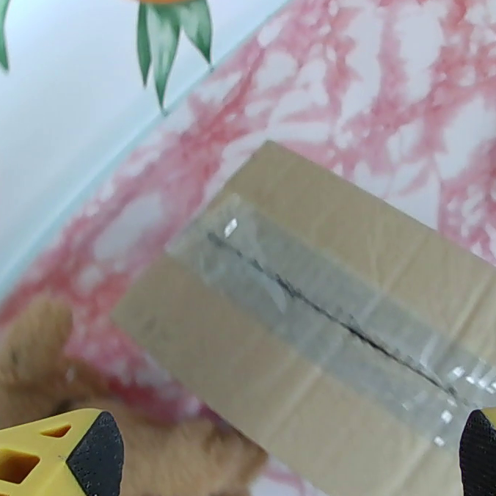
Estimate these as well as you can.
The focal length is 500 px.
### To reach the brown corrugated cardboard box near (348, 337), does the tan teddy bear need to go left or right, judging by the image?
right

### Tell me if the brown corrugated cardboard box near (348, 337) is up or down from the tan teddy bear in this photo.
up

